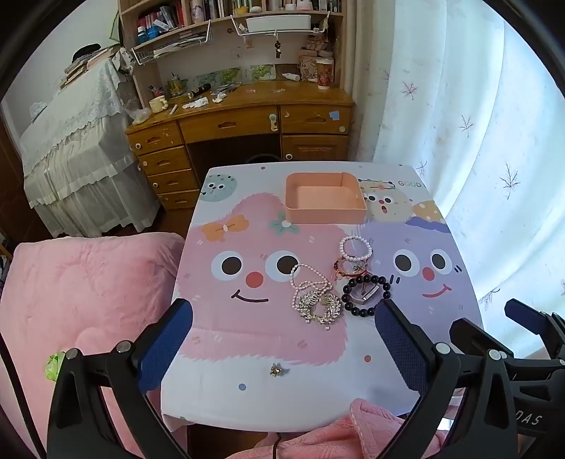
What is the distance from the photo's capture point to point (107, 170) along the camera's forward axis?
0.914 meters

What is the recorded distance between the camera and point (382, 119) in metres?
0.591

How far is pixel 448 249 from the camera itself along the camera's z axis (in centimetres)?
42.1

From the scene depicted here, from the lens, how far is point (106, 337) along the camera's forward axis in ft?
1.469

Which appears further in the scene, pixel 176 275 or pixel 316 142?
pixel 316 142

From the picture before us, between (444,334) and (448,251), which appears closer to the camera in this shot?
(444,334)

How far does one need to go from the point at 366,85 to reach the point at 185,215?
4.314 feet

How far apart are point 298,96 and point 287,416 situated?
1138 mm

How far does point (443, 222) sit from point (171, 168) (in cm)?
129.8

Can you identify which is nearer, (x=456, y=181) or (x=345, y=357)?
(x=345, y=357)

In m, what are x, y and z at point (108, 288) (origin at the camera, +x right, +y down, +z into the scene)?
(-0.570, 0.163, 0.536)

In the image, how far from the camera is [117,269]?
22.70 inches

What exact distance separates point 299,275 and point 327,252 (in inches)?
3.11

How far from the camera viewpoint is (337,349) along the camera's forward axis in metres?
0.326

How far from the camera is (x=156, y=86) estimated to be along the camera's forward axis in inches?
39.06

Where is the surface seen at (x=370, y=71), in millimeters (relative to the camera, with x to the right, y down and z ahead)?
(340, -637, 589)

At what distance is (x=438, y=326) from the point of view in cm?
32.3
